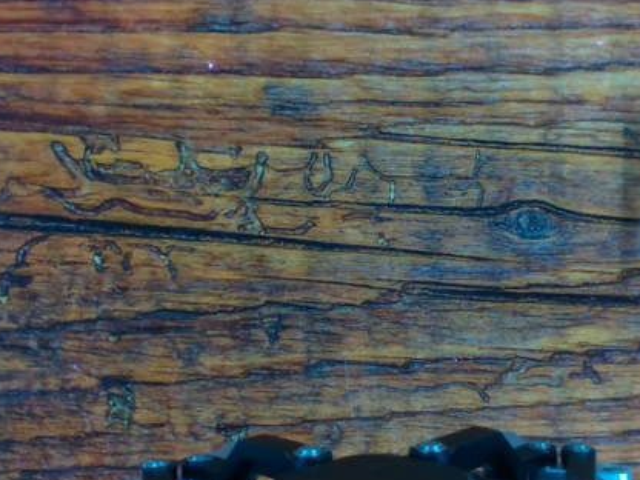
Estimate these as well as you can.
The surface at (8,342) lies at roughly 46.1 cm from the camera.
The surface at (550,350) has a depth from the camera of 43.7 cm.
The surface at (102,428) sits 45.6 cm from the camera.
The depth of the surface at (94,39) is 45.8 cm.
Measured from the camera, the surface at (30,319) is 46.0 cm away.
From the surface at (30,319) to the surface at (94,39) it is 18.2 cm.
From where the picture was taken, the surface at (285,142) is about 45.0 cm away.
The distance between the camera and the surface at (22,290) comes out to 46.0 cm.
